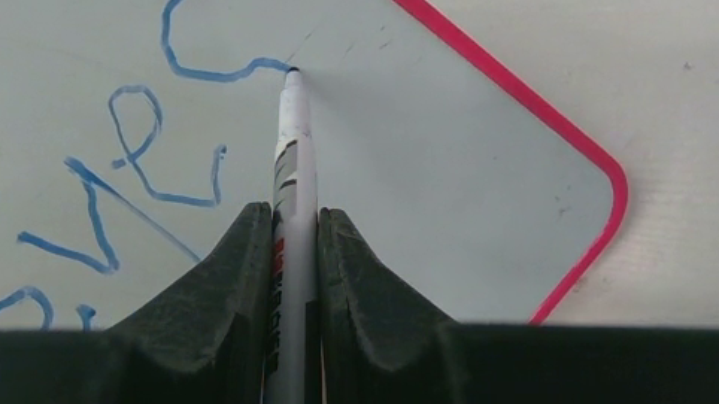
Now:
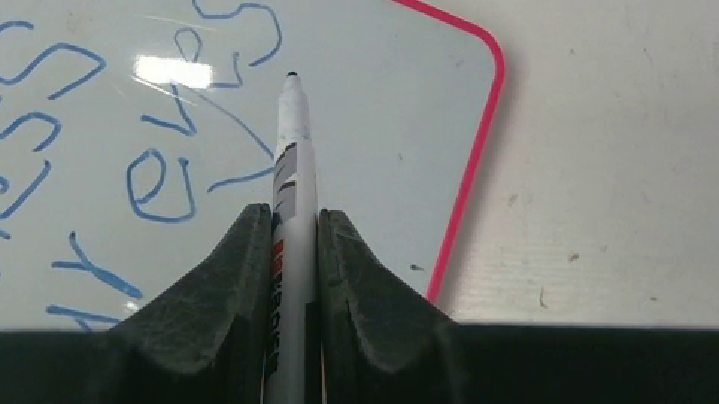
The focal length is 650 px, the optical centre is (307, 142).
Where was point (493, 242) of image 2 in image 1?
hidden
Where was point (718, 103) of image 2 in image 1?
out of view
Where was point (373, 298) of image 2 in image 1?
on the gripper
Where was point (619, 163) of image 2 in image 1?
out of view
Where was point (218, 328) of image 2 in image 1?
on the gripper
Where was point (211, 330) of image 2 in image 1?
on the gripper
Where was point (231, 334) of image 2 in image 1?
on the gripper
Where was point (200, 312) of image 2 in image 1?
on the gripper
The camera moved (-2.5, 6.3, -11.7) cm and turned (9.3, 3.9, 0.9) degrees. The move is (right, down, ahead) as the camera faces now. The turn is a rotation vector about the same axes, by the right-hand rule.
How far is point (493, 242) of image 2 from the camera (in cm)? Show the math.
Same point in image 1: hidden, so can't triangulate
Depth ≈ 37.2 cm
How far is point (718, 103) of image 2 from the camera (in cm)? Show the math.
Same point in image 1: out of view, so can't triangulate
Depth ≈ 34.3 cm
